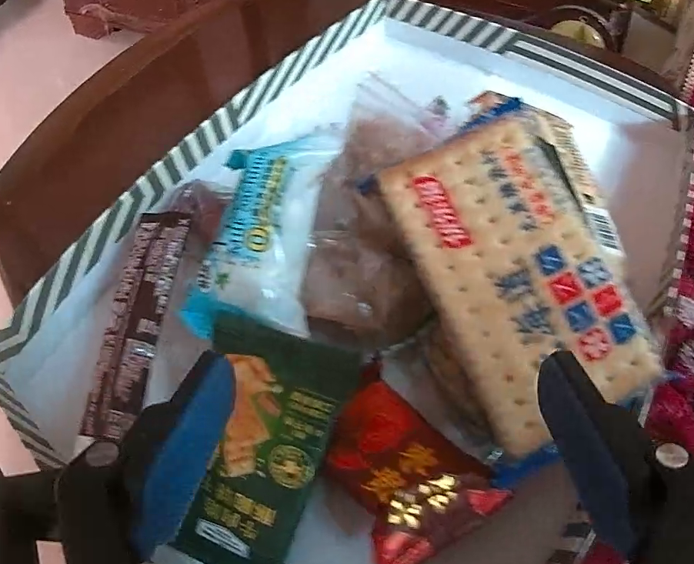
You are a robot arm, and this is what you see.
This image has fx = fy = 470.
i need the depth for the spot at pixel (185,21)
(in centimeters) No need to be exact.
34

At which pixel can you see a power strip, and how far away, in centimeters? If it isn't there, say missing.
missing

Depth to the striped box at pixel (100,233), please. (in centimeters) No need to be exact. If it isn't there, say missing.
19

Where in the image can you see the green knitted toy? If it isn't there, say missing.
missing

What's the as-the-crow-flies distance from the spot at pixel (91,254) to the spot at pixel (648,491), in centimeters? No need to be exact.
22

